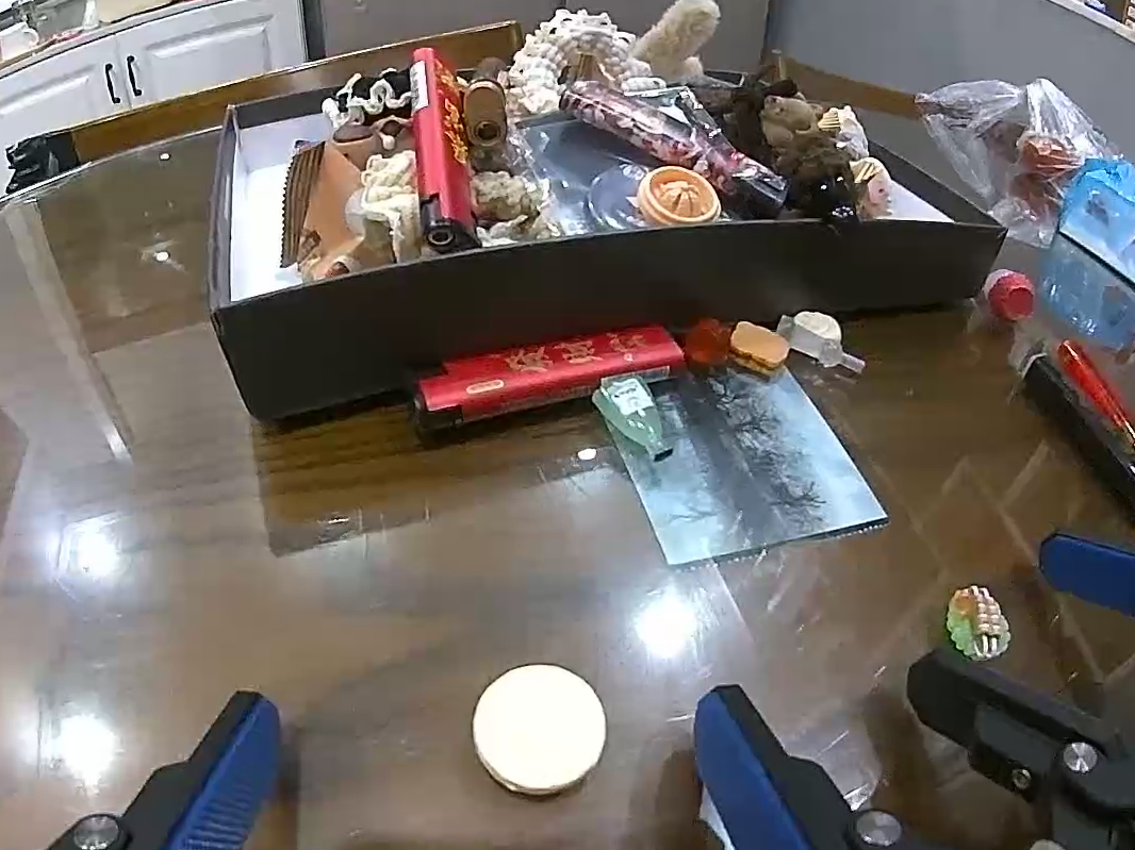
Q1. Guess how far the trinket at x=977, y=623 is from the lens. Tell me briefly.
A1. It's 13 cm away.

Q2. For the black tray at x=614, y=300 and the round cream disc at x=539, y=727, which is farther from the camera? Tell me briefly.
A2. Looks like the black tray.

